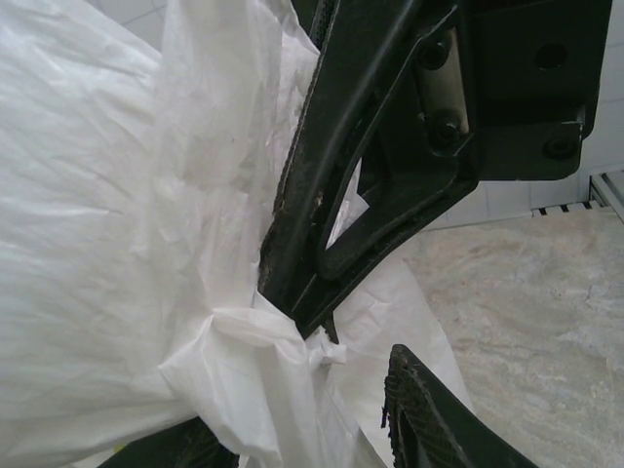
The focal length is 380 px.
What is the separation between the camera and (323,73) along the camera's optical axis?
71mm

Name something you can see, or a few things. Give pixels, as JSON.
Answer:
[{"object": "plastic bag", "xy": [88, 196]}]

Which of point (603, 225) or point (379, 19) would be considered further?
point (603, 225)

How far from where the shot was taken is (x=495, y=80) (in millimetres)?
94

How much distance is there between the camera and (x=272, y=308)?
0.07m

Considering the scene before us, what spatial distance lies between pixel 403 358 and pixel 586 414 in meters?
0.38

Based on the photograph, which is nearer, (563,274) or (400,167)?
(400,167)

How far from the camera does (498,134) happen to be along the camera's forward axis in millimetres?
101

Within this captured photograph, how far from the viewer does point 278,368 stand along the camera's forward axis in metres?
0.06

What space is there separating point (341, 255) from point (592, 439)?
0.39m

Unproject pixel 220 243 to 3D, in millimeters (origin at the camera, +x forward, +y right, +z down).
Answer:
(65, -15, 1)

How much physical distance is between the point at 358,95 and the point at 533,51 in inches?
1.97

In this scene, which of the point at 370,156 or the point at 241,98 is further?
the point at 370,156

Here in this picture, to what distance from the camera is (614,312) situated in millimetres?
412

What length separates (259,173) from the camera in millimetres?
70

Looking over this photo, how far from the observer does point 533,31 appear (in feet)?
0.28

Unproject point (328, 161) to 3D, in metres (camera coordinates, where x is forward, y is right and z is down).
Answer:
(0.069, 0.003, -0.013)
